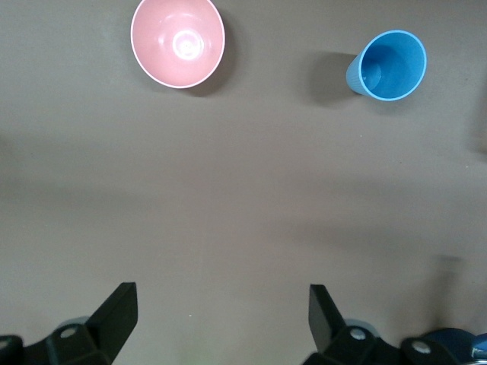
You're looking through the wrist camera. How would you move to aim straight at the pink bowl seen at 176,34? [cm] A rough figure will do. Format: JSON Count right and down as positive.
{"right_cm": -9, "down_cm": -26}
how far till the fingertips are even with the pink bowl seen at 176,34
[cm] A rough figure will do. Format: JSON
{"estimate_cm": 32}
Quick one: fingertip distance to the blue cup seen at 388,70? [cm] A rough figure will do. Format: JSON
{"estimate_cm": 42}
